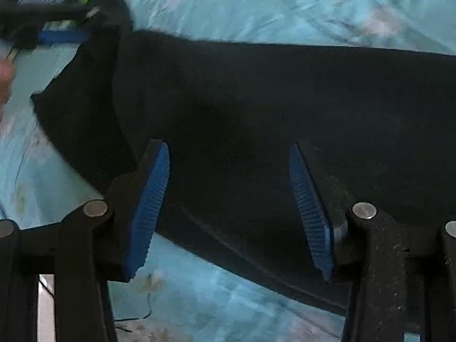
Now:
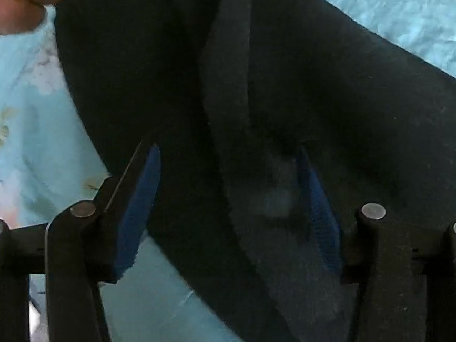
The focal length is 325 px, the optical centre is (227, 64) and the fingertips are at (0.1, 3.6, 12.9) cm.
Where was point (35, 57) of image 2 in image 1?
[29, 144]
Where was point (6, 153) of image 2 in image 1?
[27, 213]
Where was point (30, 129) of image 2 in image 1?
[39, 188]
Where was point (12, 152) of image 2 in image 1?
[30, 207]
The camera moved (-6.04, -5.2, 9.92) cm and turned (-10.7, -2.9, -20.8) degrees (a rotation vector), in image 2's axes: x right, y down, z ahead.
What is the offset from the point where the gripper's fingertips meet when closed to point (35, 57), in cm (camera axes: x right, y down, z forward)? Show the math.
Match in image 1: (29, 144)
Lens distortion: significant, but it mostly cancels in the depth
Corrected for the turn = (29, 144) rotated by (10.7, 2.9, 20.8) degrees = (48, 13)
Disparity in y = 13 - 57 = -44 px
Pixels from centre = 13 - 64 = -51 px
Depth = (focal length × move down - pixels from centre × move ahead) / disparity = (325 × (-5.2) - (-51) × 9.92) / (-44) = (-1690 - (-505.92)) / (-44) = -1184.08 / (-44) = 26.9 cm
Right of the camera ≈ -18.2 cm
Down from the camera ≈ -0.7 cm
Offset = (right, down, depth) - fingertips = (-18.2, -0.7, 26.9) - (0.1, 3.6, 12.9) = (-18.3, -4.3, 14.0) cm
Would closing now pinch that exact spot? no
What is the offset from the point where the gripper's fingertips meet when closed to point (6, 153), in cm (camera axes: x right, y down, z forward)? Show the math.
Match in image 1: (27, 213)
Lens distortion: significant, but it mostly cancels in the depth
Corrected for the turn = (27, 213) rotated by (10.7, 2.9, 20.8) degrees = (31, 73)
Disparity in y = 73 - 153 = -80 px
Pixels from centre = 73 - 64 = 9 px
Depth = (focal length × move down - pixels from centre × move ahead) / disparity = (325 × (-5.2) - 9 × 9.92) / (-80) = (-1690 - 89.28) / (-80) = -1779.28 / (-80) = 22.2 cm
Right of the camera ≈ -18.9 cm
Down from the camera ≈ 7.6 cm
Offset = (right, down, depth) - fingertips = (-18.9, 7.6, 22.2) - (0.1, 3.6, 12.9) = (-19.0, 4.0, 9.3) cm
Would closing now pinch that exact spot? no
